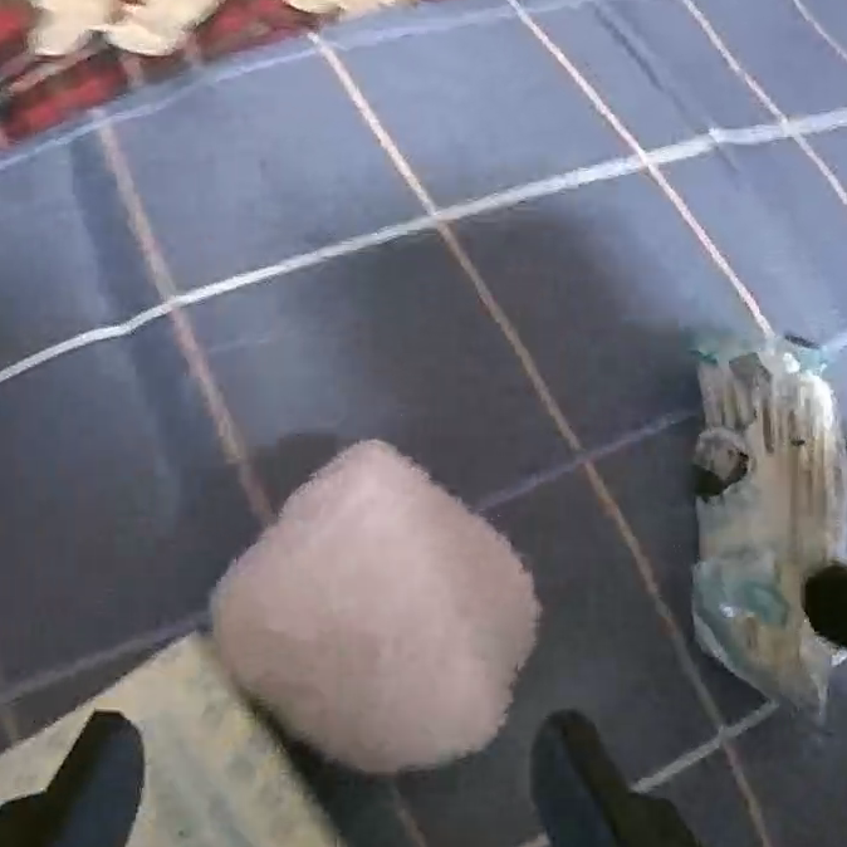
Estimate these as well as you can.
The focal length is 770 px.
In reality, the white sponge is 0.069 m wide.
From the viewpoint of this photo, the white sponge is 0.164 m away.
